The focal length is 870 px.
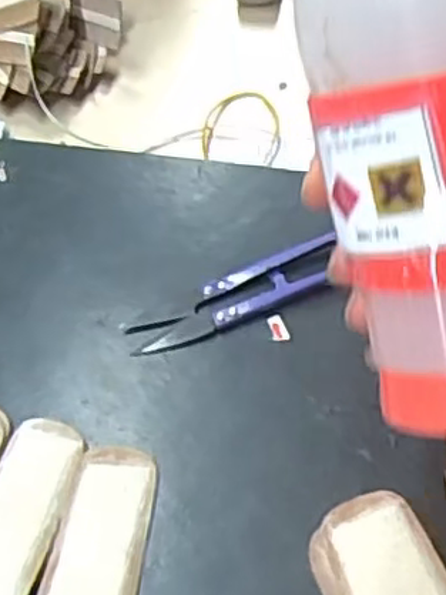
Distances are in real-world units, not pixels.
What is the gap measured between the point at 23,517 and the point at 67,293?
0.09 m

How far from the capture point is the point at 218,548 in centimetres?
29.6

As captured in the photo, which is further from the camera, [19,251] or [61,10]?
[61,10]

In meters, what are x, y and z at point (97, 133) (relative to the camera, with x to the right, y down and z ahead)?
(-0.060, -0.080, 0.429)

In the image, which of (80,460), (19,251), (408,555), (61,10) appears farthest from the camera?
(61,10)

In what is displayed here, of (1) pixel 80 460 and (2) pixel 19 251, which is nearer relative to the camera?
(1) pixel 80 460

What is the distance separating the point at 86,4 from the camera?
429 millimetres

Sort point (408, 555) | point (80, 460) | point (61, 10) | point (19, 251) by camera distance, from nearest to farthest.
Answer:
point (408, 555), point (80, 460), point (19, 251), point (61, 10)

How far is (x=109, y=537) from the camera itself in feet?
0.99

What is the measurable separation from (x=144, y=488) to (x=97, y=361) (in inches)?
2.19

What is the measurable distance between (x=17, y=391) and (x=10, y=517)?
49 millimetres

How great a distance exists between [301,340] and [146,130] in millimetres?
149

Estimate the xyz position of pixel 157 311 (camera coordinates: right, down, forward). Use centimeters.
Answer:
(-2.5, 0.6, 34.4)

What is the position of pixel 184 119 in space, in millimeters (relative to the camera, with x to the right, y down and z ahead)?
(-18, -86, 423)

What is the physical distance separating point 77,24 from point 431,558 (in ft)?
1.01

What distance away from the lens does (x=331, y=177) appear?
0.21 metres

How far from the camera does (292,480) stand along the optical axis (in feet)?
1.00

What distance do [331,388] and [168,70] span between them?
0.20 meters

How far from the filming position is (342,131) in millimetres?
202

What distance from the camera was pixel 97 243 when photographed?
0.36 m

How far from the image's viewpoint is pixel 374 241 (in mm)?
204

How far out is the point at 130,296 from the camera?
1.147 feet
